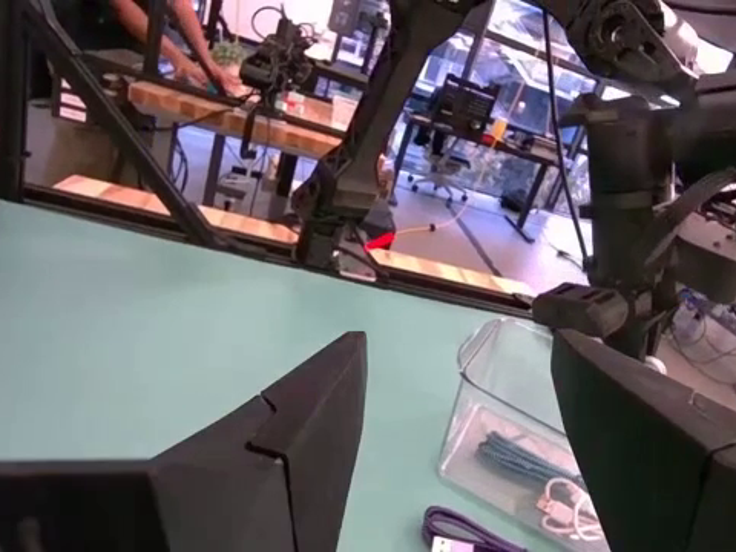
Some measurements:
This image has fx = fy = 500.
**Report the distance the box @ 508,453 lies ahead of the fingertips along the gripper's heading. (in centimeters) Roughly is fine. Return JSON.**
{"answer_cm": 25}

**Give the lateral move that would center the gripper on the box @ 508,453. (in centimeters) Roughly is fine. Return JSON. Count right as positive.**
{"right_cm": 6}

